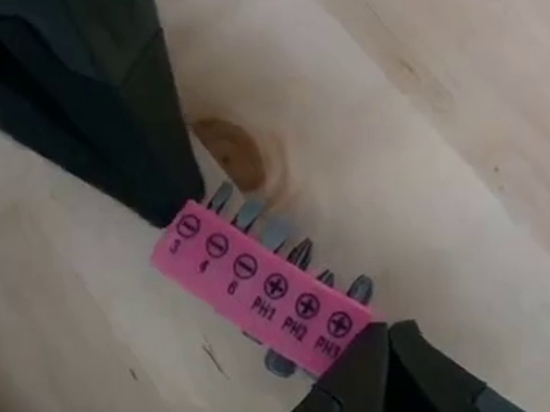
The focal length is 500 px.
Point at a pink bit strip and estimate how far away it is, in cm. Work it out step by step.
Pixel: (267, 297)
Endpoints: (236, 325), (279, 256)
Size in the image = sqrt((279 - 236)^2 + (325 - 256)^2) = 81 px
Real size: about 1.5 cm
Depth = focal length * real size / size in the image = 500 * 1.5 / 81 = 9.3 cm
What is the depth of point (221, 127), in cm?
11.8
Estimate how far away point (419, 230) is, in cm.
10.9
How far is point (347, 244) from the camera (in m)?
0.111
